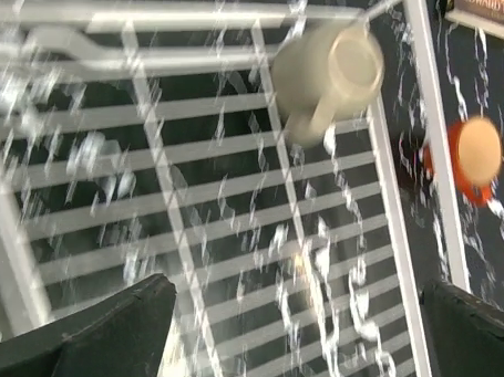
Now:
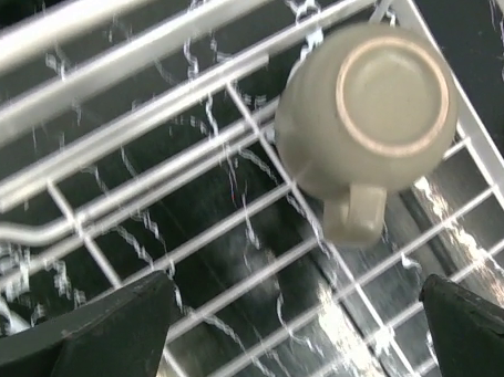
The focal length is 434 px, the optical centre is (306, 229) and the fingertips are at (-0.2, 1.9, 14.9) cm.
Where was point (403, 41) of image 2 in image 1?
[367, 42]
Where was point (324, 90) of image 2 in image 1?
[323, 45]
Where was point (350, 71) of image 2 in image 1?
[339, 42]
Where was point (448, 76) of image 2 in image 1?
[382, 70]
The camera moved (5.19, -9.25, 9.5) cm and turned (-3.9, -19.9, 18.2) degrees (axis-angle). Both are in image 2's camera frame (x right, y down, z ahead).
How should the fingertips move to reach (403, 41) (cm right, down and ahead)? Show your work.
Same point in image 1: (367, 42)
Lens distortion: small
Without the rotation = (367, 42) rotated by (3.9, 19.9, -18.2) degrees = (459, -50)
Parallax in y = -50 − 41 = -91 px
Pixels from centre = -50 − 229 = -279 px
Depth = (focal length × move down − pixels from centre × move ahead) ÷ parallax = (434 × (-9.25) − (-279) × 9.5) ÷ (-91) = (-4014.5 − (-2650.5)) ÷ (-91) = -1364 ÷ (-91) = 15.0 cm
Right of the camera = (x − centre x) × depth ÷ focal length = (403 − 306) × 15.0 ÷ 434 = 3.4 cm
Down from the camera = (y − centre y) × depth ÷ focal length = (41 − 229) × 15.0 ÷ 434 = -6.5 cm
From the fingertips = (right, down, depth) − fingertips = (3.4, -6.5, 15.0) − (-0.2, 1.9, 14.9) = (3.6, -8.4, 0.1) cm
Between the fingers? no
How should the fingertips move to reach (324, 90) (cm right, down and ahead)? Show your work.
Same point in image 1: (323, 45)
Lens distortion: small
Without the rotation = (323, 45) rotated by (3.9, 19.9, -18.2) degrees = (412, -22)
Parallax in y = -22 − 90 = -112 px
Pixels from centre = -22 − 229 = -251 px
Depth = (focal length × move down − pixels from centre × move ahead) ÷ parallax = (434 × (-9.25) − (-251) × 9.5) ÷ (-112) = (-4014.5 − (-2384.5)) ÷ (-112) = -1630 ÷ (-112) = 14.6 cm
Right of the camera = (x − centre x) × depth ÷ focal length = (324 − 306) × 14.6 ÷ 434 = 0.6 cm
Down from the camera = (y − centre y) × depth ÷ focal length = (90 − 229) × 14.6 ÷ 434 = -4.7 cm
From the fingertips = (right, down, depth) − fingertips = (0.6, -4.7, 14.6) − (-0.2, 1.9, 14.9) = (0.8, -6.6, -0.3) cm
Between the fingers? no
